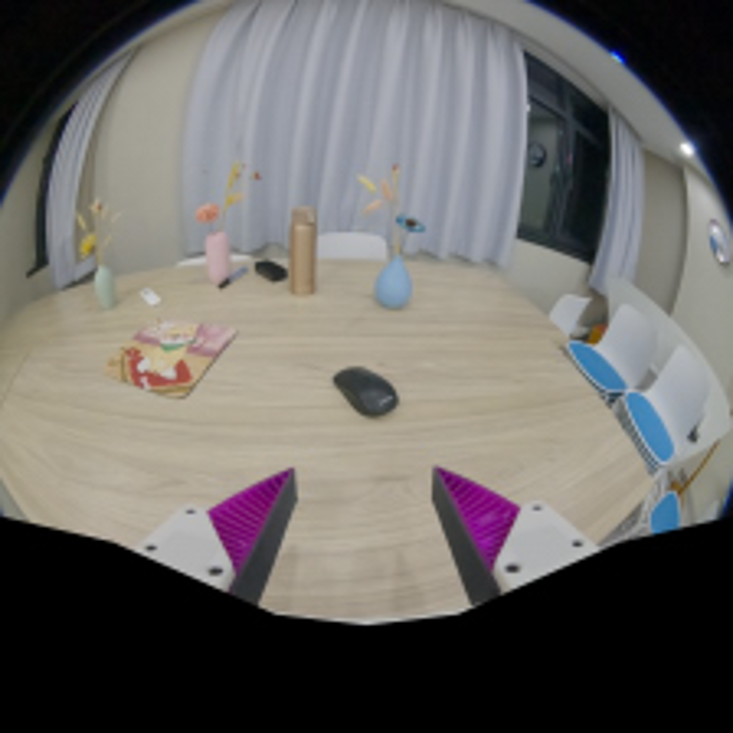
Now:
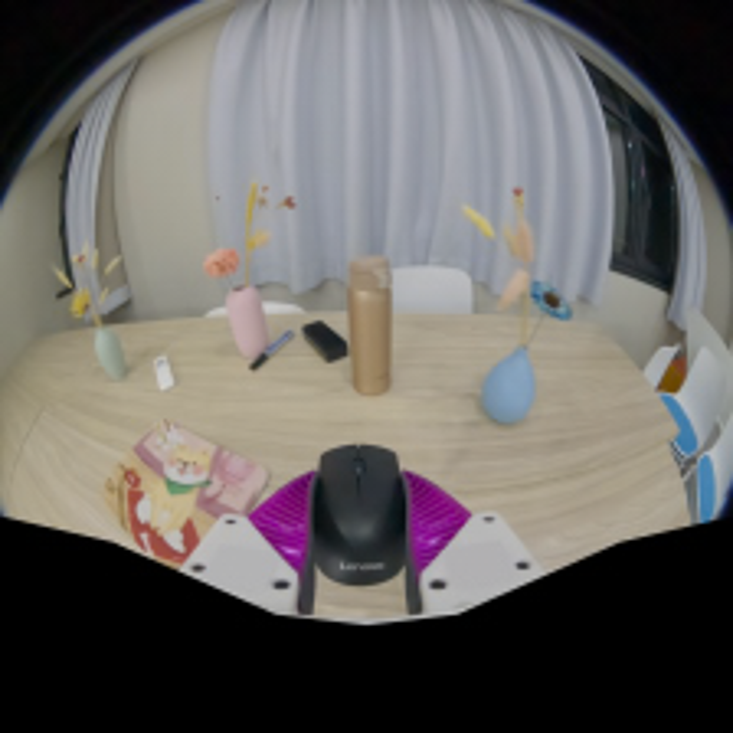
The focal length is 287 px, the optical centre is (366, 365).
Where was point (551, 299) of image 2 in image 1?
[411, 222]
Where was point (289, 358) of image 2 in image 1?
[245, 282]
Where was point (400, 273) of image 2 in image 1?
[328, 236]
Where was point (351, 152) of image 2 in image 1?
[297, 143]
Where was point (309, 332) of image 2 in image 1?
[259, 267]
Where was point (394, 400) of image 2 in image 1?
[317, 297]
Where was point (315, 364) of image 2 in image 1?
[264, 284]
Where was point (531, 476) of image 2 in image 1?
[410, 332]
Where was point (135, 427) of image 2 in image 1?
[132, 327]
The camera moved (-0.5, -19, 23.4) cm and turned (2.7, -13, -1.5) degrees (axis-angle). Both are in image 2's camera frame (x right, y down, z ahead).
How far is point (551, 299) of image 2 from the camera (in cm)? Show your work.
In image 1: (411, 222)
Lens distortion: too large to triangulate
Depth ≈ 28.8 cm
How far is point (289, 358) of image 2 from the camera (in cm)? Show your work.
In image 1: (245, 282)
Lens distortion: too large to triangulate
Depth ≈ 56.2 cm
